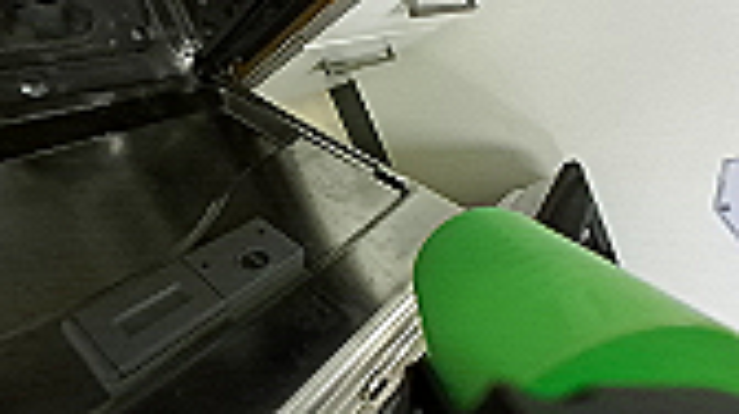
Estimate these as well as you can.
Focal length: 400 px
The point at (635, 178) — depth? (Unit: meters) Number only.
0.851
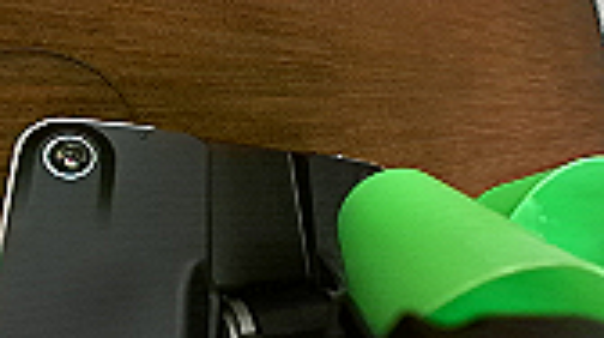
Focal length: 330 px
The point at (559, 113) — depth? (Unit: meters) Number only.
1.652
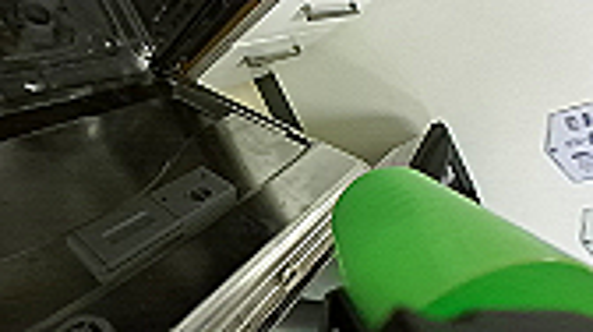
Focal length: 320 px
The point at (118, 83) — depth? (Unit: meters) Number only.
0.728
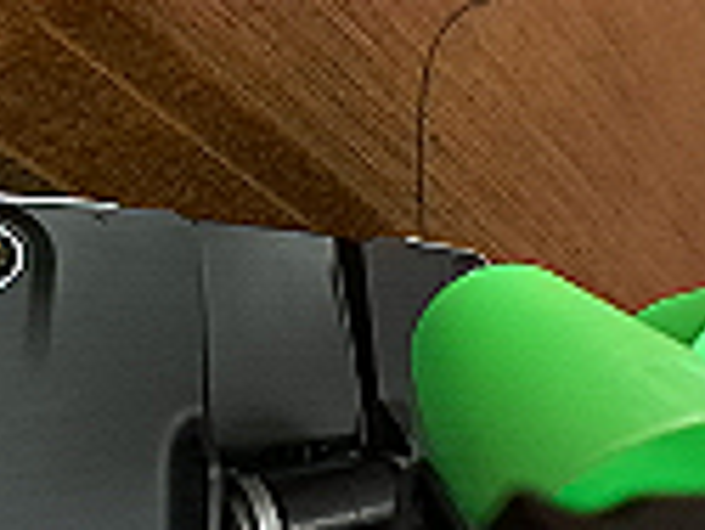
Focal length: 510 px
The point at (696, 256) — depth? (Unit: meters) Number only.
1.598
